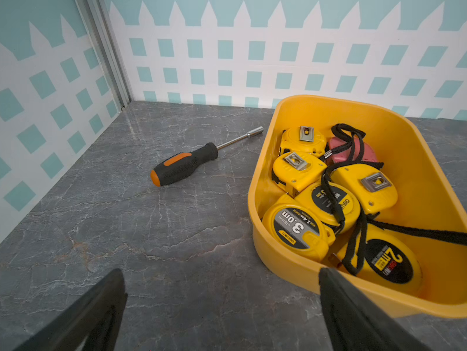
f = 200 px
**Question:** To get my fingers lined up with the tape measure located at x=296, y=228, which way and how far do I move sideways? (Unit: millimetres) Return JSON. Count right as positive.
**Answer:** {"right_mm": 71}

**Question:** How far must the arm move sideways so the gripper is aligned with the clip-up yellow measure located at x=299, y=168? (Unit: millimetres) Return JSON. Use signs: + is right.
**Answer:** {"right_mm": 97}

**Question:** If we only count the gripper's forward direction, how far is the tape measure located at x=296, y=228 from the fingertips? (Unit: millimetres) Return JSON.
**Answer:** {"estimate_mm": 73}

